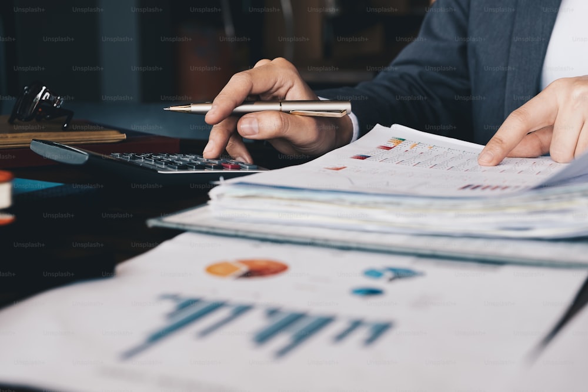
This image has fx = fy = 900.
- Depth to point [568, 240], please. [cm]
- 47.1 cm
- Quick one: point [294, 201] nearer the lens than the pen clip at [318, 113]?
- yes
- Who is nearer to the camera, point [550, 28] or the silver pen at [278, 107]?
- the silver pen at [278, 107]
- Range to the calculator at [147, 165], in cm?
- 59.9 cm
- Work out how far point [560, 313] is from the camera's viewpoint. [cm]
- 40.2 cm
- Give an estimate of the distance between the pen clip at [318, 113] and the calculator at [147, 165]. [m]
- 0.148 m
